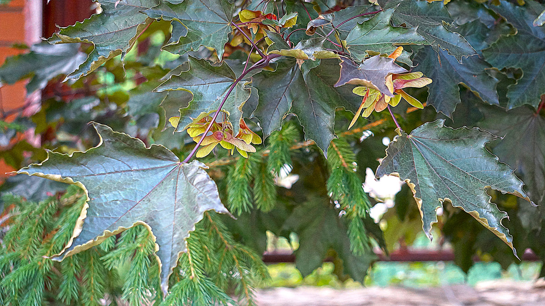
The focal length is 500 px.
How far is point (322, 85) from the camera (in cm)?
32.2
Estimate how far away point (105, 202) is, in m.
0.274
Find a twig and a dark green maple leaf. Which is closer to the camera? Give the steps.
Twig: at (309, 142), depth ≈ 38.3 cm
Dark green maple leaf: at (134, 193), depth ≈ 28.2 cm
Comparison: 28.2 < 38.3
Closer: dark green maple leaf
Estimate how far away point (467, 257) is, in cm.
54.9
